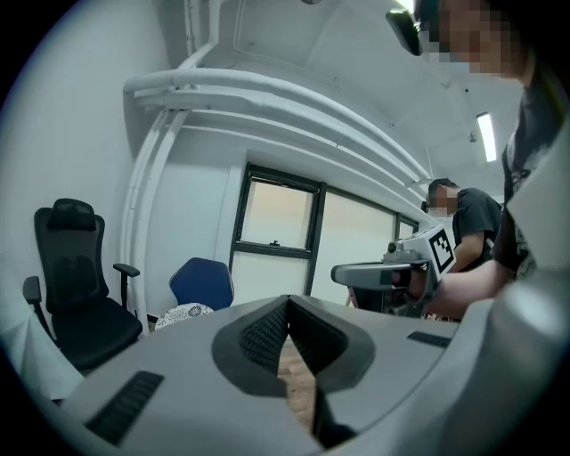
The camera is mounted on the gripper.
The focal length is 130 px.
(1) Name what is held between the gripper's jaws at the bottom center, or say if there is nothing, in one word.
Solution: Nothing
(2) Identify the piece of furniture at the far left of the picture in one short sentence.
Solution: It is a black office chair with armrests and a headrest.
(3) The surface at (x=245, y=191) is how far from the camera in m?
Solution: 1.38
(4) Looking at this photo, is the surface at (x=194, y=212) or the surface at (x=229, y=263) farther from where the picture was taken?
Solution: surface at (x=229, y=263)
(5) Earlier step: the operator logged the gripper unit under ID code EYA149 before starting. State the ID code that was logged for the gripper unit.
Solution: EYA149
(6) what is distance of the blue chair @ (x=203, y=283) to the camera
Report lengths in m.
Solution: 0.81
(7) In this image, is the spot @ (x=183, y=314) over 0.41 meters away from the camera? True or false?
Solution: true
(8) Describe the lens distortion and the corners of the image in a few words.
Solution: Fisheye distortion with dark corners
